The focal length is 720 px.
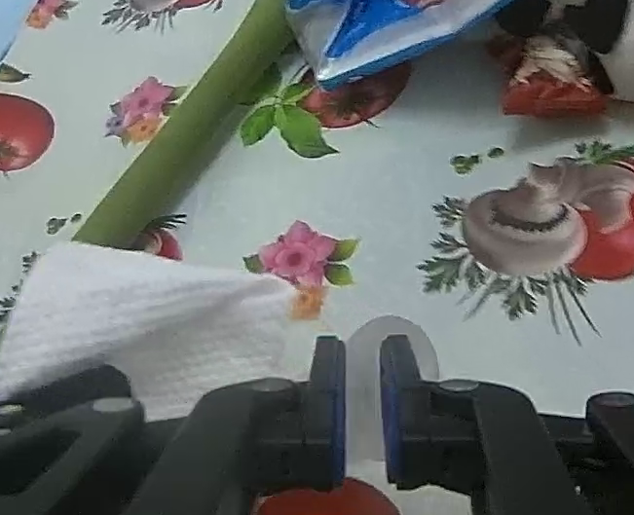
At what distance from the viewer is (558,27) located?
1.117 ft

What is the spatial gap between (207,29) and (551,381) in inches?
13.51

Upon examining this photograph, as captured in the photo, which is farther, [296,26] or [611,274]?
[296,26]

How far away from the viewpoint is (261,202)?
1.276 ft

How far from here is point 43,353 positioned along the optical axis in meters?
0.205

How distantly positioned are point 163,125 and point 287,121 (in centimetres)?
9.1

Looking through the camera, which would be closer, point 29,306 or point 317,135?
point 29,306

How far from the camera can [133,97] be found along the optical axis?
0.477 metres

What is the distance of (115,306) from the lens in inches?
8.58

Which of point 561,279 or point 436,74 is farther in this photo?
point 436,74

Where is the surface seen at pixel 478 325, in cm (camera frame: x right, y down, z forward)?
(7.0, 3.0, 30.8)

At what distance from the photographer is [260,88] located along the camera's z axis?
1.441 ft

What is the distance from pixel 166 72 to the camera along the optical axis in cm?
48.1

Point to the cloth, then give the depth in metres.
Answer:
(149, 328), 0.223 metres

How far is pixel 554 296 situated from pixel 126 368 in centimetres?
18.1

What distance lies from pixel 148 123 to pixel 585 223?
0.934 ft

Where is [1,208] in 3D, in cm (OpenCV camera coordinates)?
(-20.9, -2.8, 44.7)

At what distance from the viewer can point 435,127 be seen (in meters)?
0.373
